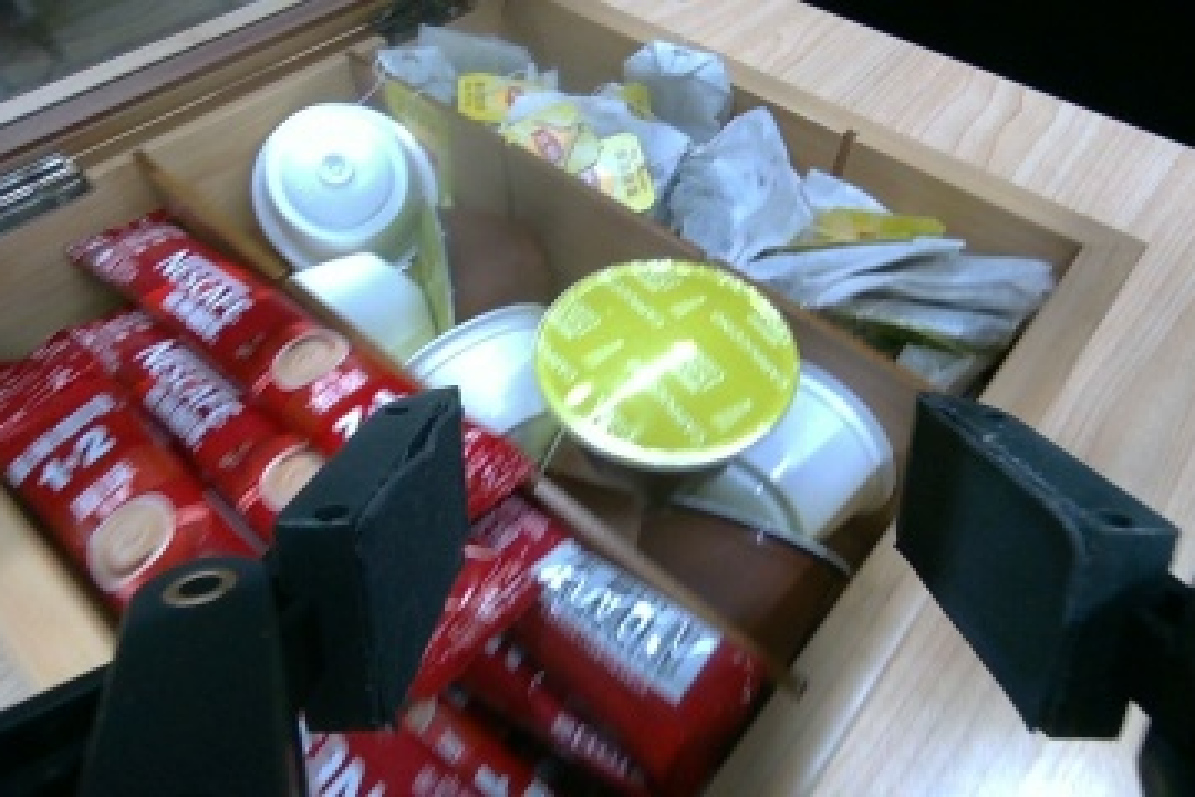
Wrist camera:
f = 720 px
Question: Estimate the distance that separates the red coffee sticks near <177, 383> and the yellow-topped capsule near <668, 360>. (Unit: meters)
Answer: About 0.105 m.

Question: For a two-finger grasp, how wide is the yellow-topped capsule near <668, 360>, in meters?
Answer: 0.052 m

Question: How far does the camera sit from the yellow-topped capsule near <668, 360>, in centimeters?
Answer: Approximately 14.1 cm.

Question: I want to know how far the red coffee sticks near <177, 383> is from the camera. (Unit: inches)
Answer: Depth: 6.0 in.

